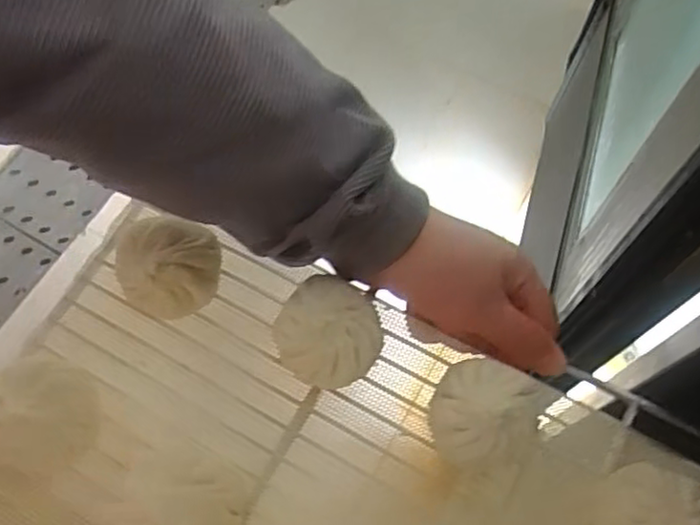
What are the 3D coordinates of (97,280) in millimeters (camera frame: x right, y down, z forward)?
(-143, 10, 375)

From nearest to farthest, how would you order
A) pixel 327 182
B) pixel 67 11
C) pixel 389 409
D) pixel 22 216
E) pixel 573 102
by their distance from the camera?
pixel 67 11
pixel 327 182
pixel 389 409
pixel 573 102
pixel 22 216

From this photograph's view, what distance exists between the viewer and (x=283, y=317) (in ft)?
1.06

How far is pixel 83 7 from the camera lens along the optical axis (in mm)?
218

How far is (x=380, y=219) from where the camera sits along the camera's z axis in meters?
0.30

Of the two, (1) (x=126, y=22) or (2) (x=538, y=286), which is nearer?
(1) (x=126, y=22)

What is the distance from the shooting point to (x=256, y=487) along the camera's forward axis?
0.33 m

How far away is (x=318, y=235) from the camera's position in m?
0.30

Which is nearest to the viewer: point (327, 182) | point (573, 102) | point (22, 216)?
point (327, 182)

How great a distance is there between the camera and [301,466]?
470 millimetres

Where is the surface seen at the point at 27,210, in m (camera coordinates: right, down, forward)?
(-0.559, -0.090, 1.148)

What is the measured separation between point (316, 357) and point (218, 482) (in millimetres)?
72

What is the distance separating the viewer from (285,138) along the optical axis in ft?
0.86

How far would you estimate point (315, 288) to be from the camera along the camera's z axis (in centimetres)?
32.5

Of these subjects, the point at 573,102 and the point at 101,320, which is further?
the point at 573,102

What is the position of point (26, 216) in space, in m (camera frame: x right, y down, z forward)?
(-0.558, -0.080, 1.143)

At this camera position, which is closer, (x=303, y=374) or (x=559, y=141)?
(x=303, y=374)

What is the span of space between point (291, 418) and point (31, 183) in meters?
1.02

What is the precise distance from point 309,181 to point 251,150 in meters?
0.03

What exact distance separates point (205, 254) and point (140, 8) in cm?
14.7

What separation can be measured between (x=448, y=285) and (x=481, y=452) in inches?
3.14

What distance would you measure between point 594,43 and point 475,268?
1.526ft

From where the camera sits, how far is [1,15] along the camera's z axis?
21.1 centimetres
